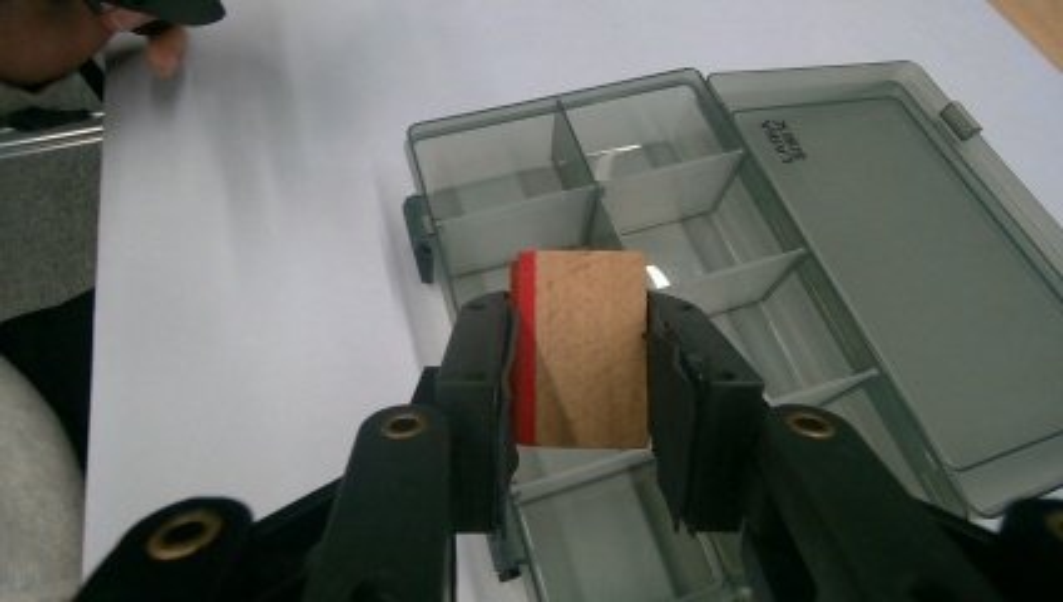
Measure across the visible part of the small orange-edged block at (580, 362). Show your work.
Real size ≈ 3.0 cm
Endpoints: (580, 252), (580, 445)
Apparent size = 445 - 252 = 193 px
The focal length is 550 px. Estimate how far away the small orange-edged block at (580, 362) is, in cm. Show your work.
Distance from the camera = focal length × real size / apparent size = 550 × 3.0 / 193 = 8.5 cm
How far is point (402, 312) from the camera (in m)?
0.228
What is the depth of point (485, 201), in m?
0.253
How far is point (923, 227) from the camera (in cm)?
24.8
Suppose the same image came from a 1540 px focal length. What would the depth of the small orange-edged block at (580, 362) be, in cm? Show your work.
Distance from the camera = focal length × real size / apparent size = 1540 × 3.0 / 193 = 23.9 cm
